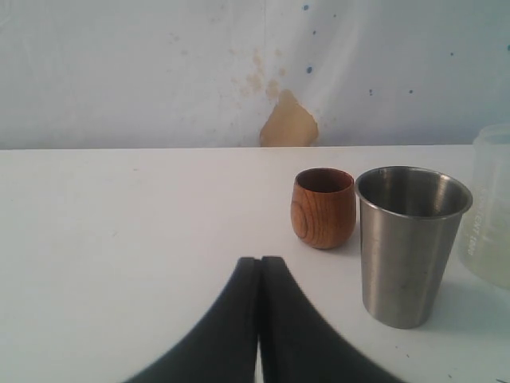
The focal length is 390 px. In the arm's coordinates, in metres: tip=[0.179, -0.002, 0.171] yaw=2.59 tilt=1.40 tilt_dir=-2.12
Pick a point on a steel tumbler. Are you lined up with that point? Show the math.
Steel tumbler: at (410, 238)
Where the gripper would land if it went straight down: below the image
Gap right in the image: about 0.114 m
Gap up in the image: about 0.142 m
Image right, in the arm's axes = (cos(yaw), sin(yaw)) = (cos(2.59), sin(2.59)) = (-0.852, 0.524)
Image up, in the arm's axes = (-sin(yaw), cos(yaw)) = (-0.524, -0.852)
Move = gap right * image right + gap up * image up = 0.114 * (-0.852, 0.524) + 0.142 * (-0.524, -0.852) = (-0.172, -0.061) m
Goal = tip + move = (0.179, -0.002) + (-0.172, -0.061) = (0.007, -0.063) m
Distance to move = sqrt((-0.172)^2 + (-0.061)^2) = 0.182 m
Lined up (within 0.02 m)? 0.182 >= 0.02, so no
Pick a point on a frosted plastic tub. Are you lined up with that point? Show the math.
Frosted plastic tub: at (494, 207)
Where the gripper would land if it went straight down: below the image
Gap right in the image: about 0.217 m
Gap up in the image: about 0.211 m
Image right, in the arm's axes = (cos(yaw), sin(yaw)) = (cos(2.59), sin(2.59)) = (-0.852, 0.524)
Image up, in the arm's axes = (-sin(yaw), cos(yaw)) = (-0.524, -0.852)
Move = gap right * image right + gap up * image up = 0.217 * (-0.852, 0.524) + 0.211 * (-0.524, -0.852) = (-0.295, -0.066) m
Goal = tip + move = (0.179, -0.002) + (-0.295, -0.066) = (-0.116, -0.068) m
Distance to move = sqrt((-0.295)^2 + (-0.066)^2) = 0.302 m
Lined up (within 0.02 m)? 0.302 >= 0.02, so no
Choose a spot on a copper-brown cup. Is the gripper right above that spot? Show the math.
Copper-brown cup: at (322, 207)
Where the gripper would land if it went straight down: below the image
Gap right in the image: about 0.067 m
Gap up in the image: about 0.246 m
Image right, in the arm's axes = (cos(yaw), sin(yaw)) = (cos(2.59), sin(2.59)) = (-0.852, 0.524)
Image up, in the arm's axes = (-sin(yaw), cos(yaw)) = (-0.524, -0.852)
Move = gap right * image right + gap up * image up = 0.067 * (-0.852, 0.524) + 0.246 * (-0.524, -0.852) = (-0.186, -0.174) m
Goal = tip + move = (0.179, -0.002) + (-0.186, -0.174) = (-0.007, -0.176) m
Distance to move = sqrt((-0.186)^2 + (-0.174)^2) = 0.255 m
Lined up (within 0.02 m)? 0.255 >= 0.02, so no
